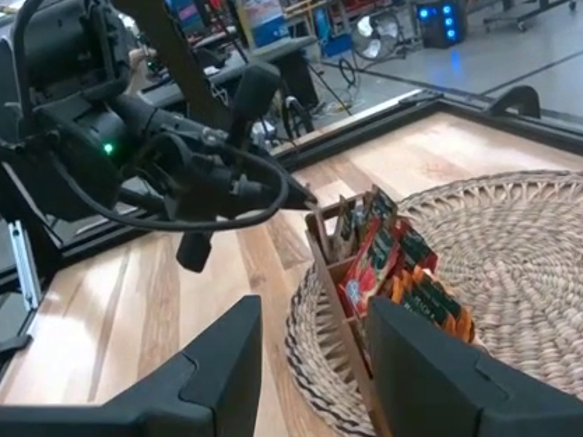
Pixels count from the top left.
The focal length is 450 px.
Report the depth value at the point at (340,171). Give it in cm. 72.1 centimetres
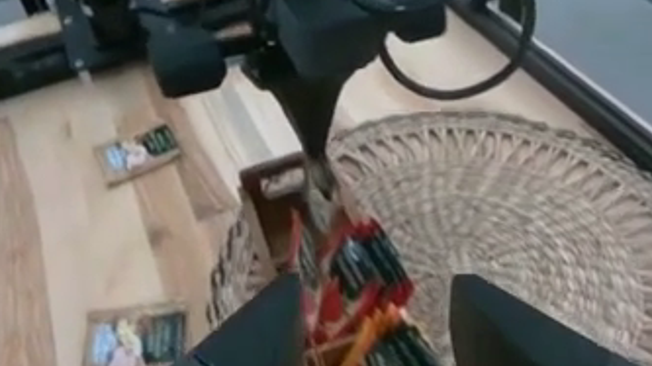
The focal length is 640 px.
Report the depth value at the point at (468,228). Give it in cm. 50.2 centimetres
